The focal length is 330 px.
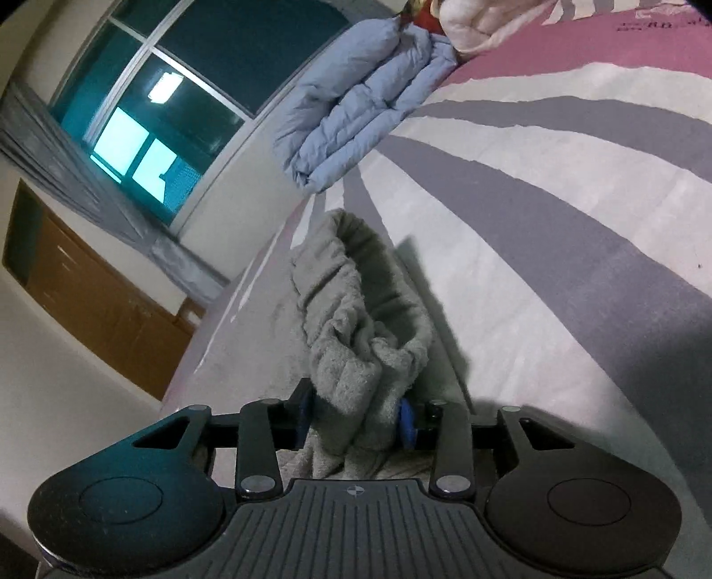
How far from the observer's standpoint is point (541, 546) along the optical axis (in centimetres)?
3.6

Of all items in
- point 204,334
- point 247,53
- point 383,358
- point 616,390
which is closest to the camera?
point 616,390

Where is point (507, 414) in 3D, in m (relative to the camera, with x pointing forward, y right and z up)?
(0.083, 0.043, -0.030)

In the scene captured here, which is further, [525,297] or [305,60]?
[305,60]

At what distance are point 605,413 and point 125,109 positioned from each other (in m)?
2.219

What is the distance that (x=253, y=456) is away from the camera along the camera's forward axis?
0.217 ft

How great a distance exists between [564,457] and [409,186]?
1.063 feet

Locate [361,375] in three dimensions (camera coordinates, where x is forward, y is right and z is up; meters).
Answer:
(0.114, 0.002, -0.023)

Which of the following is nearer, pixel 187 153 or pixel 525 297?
pixel 525 297

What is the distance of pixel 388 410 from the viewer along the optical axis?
0.113 metres

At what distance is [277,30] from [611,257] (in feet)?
6.203

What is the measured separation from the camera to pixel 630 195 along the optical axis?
0.352 feet

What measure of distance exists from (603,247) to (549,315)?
0.130 feet

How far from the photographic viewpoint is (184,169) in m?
1.563

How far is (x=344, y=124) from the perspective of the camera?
2.338 feet

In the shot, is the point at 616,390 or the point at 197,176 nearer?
the point at 616,390

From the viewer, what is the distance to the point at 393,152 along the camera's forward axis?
49.7 cm

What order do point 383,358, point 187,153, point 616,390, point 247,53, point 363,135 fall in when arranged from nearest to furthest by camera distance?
point 616,390
point 383,358
point 363,135
point 247,53
point 187,153

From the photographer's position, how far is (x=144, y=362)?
2027 millimetres

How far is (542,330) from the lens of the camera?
0.118m

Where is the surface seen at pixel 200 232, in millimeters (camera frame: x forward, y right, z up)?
(1700, -866, 424)

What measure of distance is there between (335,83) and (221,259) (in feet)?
4.451

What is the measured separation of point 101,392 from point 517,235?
270.6cm
